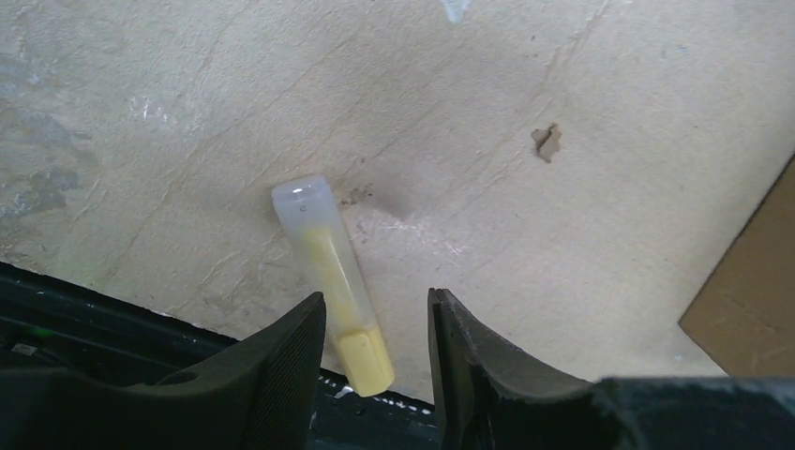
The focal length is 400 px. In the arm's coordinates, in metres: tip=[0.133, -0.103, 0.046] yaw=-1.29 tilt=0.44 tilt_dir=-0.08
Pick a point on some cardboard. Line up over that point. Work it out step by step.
Cardboard: at (738, 319)
Where the gripper would land: (371, 246)
Error right in the image ≈ 0.187 m
Error up in the image ≈ -0.041 m
Image right, in the arm's axes = (cos(yaw), sin(yaw)) = (cos(-1.29), sin(-1.29)) = (0.277, -0.961)
Image up, in the arm's axes = (-sin(yaw), cos(yaw)) = (0.961, 0.277)
Move = error right × image right + error up × image up = 0.187 × (0.277, -0.961) + (-0.041) × (0.961, 0.277) = (0.012, -0.191) m
Target = tip + move = (0.133, -0.103) + (0.012, -0.191) = (0.145, -0.294) m
Length of the move = √(0.012² + (-0.191)²) = 0.191 m
Lined up before the move (within 0.02 m)? 0.191 ≥ 0.02, so no
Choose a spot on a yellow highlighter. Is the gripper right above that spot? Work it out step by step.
Yellow highlighter: at (305, 203)
Where the gripper would land: (371, 246)
Error right in the image ≈ -0.026 m
Error up in the image ≈ 0.027 m
Image right, in the arm's axes = (cos(yaw), sin(yaw)) = (cos(-1.29), sin(-1.29)) = (0.277, -0.961)
Image up, in the arm's axes = (-sin(yaw), cos(yaw)) = (0.961, 0.277)
Move = error right × image right + error up × image up = -0.026 × (0.277, -0.961) + 0.027 × (0.961, 0.277) = (0.019, 0.032) m
Target = tip + move = (0.133, -0.103) + (0.019, 0.032) = (0.152, -0.071) m
Length of the move = √(0.019² + 0.032²) = 0.037 m
Lined up (within 0.02 m)? 0.037 ≥ 0.02, so no
